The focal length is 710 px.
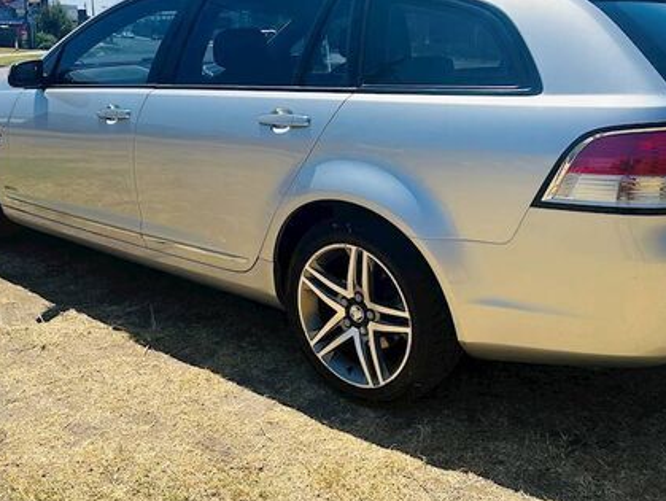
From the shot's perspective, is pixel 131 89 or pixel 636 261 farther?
pixel 131 89

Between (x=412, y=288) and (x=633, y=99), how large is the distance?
0.98m

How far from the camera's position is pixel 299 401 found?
3.00m

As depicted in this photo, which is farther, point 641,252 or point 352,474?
point 352,474

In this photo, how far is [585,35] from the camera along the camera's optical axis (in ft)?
7.44

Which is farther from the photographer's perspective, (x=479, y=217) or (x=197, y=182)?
(x=197, y=182)

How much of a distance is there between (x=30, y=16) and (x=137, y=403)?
7461cm

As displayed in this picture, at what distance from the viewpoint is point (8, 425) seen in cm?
290

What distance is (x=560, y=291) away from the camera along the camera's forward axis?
7.43 ft

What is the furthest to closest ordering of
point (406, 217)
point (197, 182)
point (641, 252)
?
point (197, 182), point (406, 217), point (641, 252)

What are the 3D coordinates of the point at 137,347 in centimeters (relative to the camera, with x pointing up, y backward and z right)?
(-45, -351, -92)

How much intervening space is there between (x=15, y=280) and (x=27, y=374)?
4.20ft

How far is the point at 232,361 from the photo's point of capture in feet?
11.0

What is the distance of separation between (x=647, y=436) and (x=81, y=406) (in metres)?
2.21

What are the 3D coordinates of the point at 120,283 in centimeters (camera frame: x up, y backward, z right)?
(-19, -430, -123)

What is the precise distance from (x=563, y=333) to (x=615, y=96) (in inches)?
30.8

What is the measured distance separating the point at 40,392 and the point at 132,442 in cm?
62

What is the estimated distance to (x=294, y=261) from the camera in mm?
2951

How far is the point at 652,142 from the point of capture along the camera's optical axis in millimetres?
2065

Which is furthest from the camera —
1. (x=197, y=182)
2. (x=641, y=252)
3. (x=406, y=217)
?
(x=197, y=182)

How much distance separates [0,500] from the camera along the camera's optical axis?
97.7 inches

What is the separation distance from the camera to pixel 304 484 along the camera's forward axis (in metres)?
2.49

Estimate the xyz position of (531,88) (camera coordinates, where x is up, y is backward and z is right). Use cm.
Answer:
(53, -227, 65)
